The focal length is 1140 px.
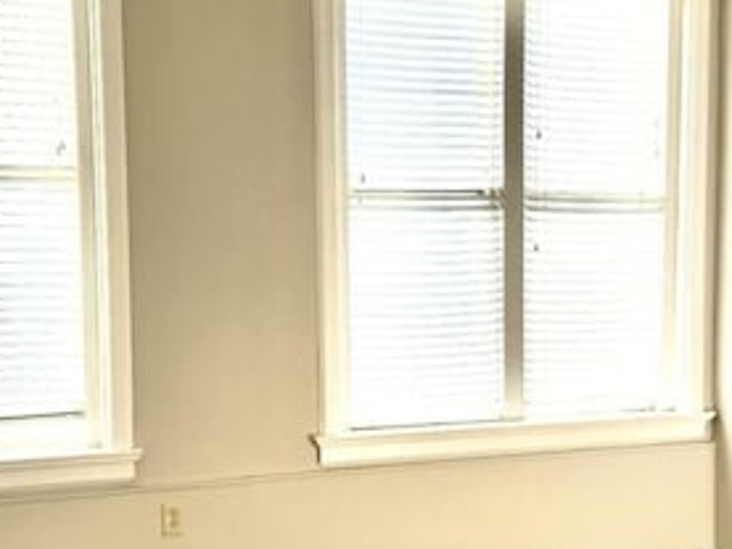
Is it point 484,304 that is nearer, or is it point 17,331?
point 17,331

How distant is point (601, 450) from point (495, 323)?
0.69 metres

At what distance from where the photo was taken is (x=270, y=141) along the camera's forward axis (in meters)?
4.02

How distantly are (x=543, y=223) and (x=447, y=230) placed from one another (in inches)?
16.5

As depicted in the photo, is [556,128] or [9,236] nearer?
[9,236]

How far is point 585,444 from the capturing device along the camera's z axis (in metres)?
4.53

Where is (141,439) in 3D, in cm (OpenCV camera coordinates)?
(-77, 57, 384)

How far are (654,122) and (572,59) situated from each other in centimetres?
44

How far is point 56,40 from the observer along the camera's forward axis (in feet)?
12.5

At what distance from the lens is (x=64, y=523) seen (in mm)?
3741

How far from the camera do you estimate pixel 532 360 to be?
4510 millimetres

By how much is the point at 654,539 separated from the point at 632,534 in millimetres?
106

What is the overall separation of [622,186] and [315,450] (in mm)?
1661

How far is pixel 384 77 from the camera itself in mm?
4257

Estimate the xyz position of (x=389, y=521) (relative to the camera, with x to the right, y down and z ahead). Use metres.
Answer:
(0.09, 0.92, 4.21)

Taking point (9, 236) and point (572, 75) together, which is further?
point (572, 75)

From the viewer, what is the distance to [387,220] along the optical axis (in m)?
4.26

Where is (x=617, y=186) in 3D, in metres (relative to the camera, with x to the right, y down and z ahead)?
(1.00, -0.35, 4.65)

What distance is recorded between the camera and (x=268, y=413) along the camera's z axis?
4.02m

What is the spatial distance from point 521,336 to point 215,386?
49.6 inches

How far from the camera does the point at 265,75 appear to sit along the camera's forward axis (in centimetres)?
401
